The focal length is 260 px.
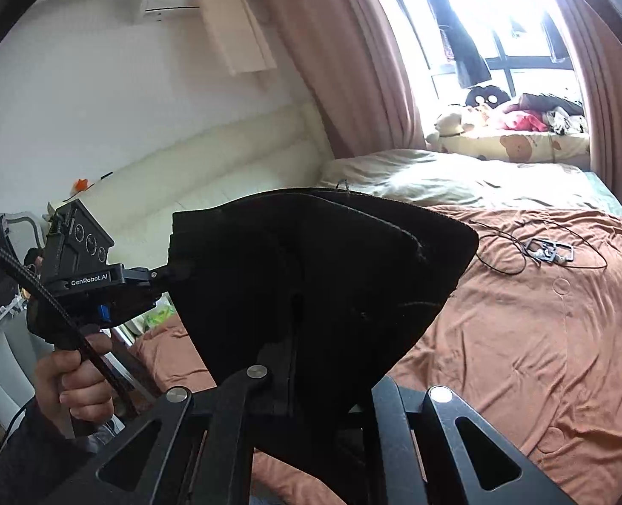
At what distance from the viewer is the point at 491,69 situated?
1.32 m

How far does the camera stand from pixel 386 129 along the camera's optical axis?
5.002 feet

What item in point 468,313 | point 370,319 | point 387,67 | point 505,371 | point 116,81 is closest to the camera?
point 370,319

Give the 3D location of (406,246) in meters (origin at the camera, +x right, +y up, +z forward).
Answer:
(0.025, 0.002, 0.070)

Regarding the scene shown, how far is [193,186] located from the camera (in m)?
1.18

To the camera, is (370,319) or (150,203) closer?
(370,319)

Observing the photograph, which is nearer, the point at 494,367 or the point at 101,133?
the point at 494,367

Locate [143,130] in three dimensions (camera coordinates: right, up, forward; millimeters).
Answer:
(-816, 601, 1061)

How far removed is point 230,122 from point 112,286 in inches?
60.36

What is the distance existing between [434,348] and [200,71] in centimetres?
167.2

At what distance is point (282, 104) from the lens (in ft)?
5.52

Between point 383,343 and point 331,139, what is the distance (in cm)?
194.2

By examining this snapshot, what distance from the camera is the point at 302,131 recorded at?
1.77m

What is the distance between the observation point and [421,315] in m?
0.07

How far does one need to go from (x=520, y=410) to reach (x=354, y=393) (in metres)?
0.44

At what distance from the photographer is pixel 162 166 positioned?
3.578 ft

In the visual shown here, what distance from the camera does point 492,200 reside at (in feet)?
2.84
